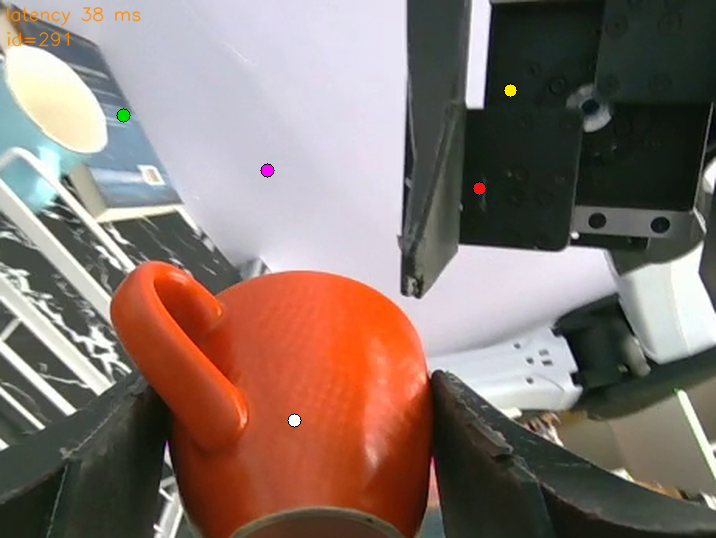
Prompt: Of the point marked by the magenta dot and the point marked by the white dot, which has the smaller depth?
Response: point marked by the white dot

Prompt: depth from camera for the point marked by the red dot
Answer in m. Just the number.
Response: 0.224

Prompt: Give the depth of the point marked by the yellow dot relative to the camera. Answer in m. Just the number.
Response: 0.225

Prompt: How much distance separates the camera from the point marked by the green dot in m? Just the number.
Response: 0.658

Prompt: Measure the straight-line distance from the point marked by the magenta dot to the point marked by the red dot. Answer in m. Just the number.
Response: 0.573

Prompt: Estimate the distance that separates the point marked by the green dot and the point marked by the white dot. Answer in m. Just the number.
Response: 0.636

